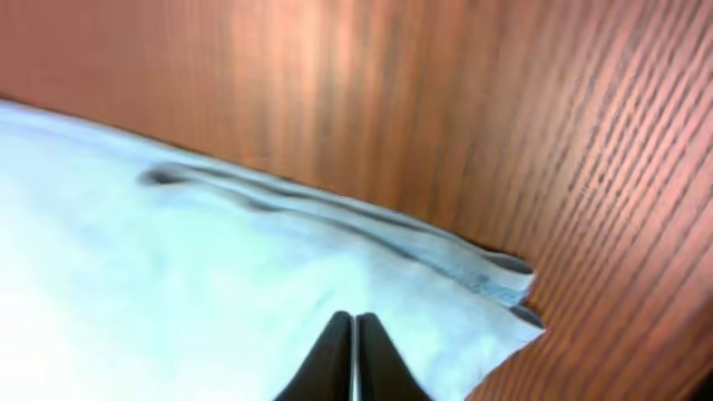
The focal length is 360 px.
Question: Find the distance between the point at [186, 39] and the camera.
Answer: 11.9cm

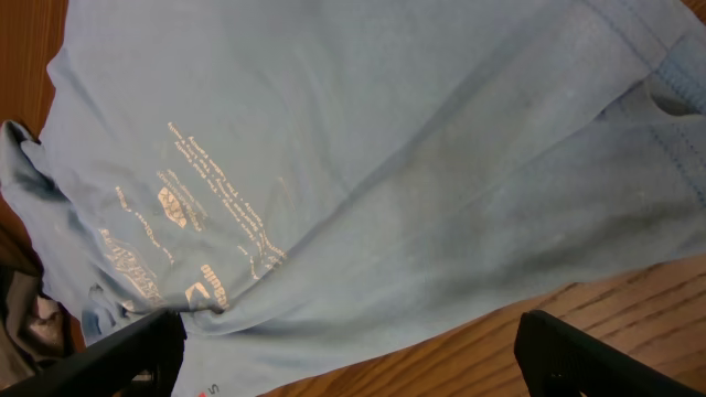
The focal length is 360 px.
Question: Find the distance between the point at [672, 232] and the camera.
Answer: 15.0cm

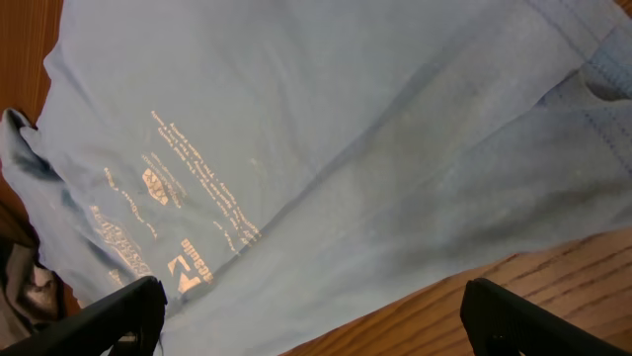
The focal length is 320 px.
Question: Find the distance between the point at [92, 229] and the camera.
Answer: 41.3cm

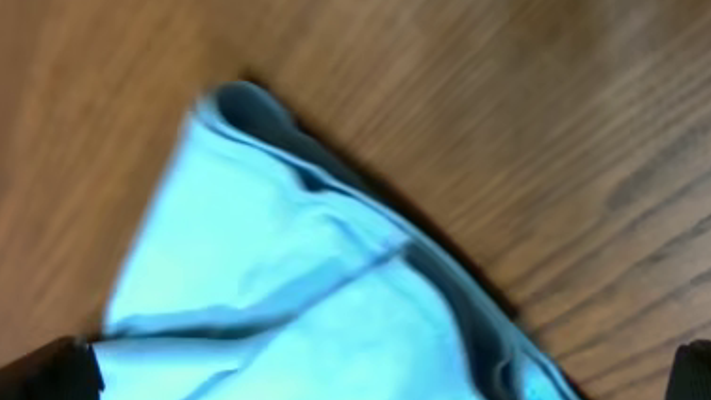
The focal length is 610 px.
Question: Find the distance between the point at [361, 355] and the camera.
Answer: 22.6cm

